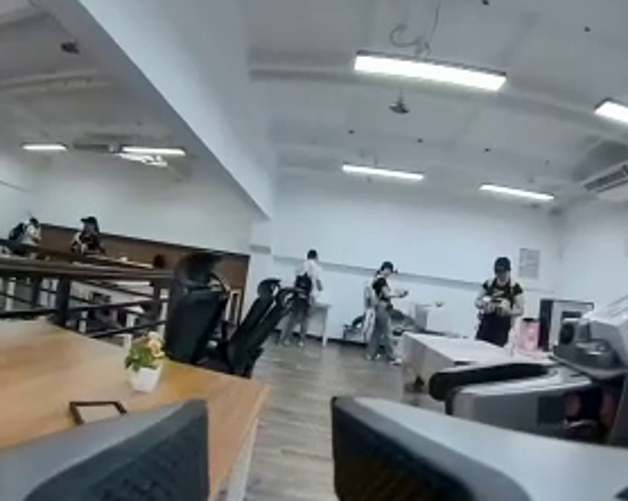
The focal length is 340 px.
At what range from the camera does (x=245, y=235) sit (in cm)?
555.4

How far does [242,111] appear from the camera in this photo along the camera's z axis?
358.9 cm

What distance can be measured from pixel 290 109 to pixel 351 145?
129.8 centimetres

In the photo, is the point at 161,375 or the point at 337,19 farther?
the point at 337,19

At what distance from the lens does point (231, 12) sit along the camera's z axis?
2689 mm

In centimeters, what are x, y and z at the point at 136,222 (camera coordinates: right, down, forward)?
(-299.3, -46.9, 525.7)

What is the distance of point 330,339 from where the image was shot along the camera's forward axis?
5.81 metres

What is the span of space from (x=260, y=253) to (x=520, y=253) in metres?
4.74

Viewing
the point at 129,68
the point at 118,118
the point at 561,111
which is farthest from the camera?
the point at 118,118

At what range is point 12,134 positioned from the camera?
15.192 ft

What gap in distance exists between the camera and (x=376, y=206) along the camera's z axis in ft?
19.34

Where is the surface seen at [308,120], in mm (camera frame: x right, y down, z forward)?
(-56, -1853, 4654)

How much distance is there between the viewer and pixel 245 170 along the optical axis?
3968 mm

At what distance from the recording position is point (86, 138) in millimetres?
4939

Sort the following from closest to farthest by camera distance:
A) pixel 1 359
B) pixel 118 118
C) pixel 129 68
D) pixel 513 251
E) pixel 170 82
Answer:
pixel 1 359
pixel 129 68
pixel 170 82
pixel 118 118
pixel 513 251

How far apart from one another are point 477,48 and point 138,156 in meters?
5.09

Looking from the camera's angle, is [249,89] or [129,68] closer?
[129,68]

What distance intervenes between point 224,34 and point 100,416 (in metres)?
3.19

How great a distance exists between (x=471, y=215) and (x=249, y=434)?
20.074 feet

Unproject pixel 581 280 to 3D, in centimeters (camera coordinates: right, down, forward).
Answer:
(478.5, 57.3, 537.6)

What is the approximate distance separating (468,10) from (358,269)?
412.5 centimetres

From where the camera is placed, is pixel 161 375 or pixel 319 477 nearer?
pixel 161 375

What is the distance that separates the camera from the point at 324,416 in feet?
9.12
